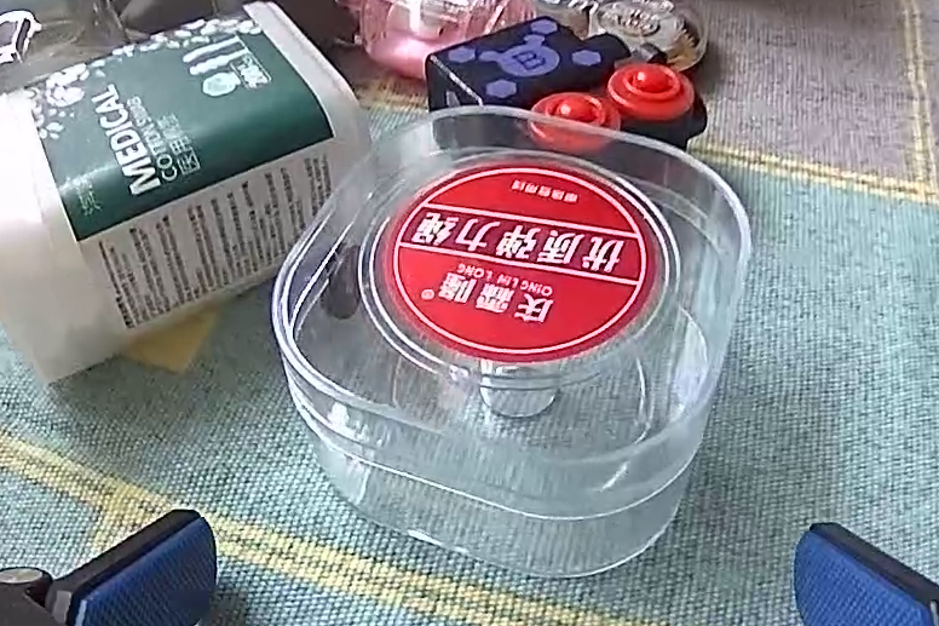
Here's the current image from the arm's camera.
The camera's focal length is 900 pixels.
Which way does the green label at column 138, row 127 slide in the picture if it's pulled toward the round red label at column 508, row 258, right or left?
A: right B: left
A: right
Numbering them 1 and 2 from the right in this photo, which gets number 1, the green label at column 138, row 127 or the round red label at column 508, row 258?
A: the green label B: the round red label
B: the round red label
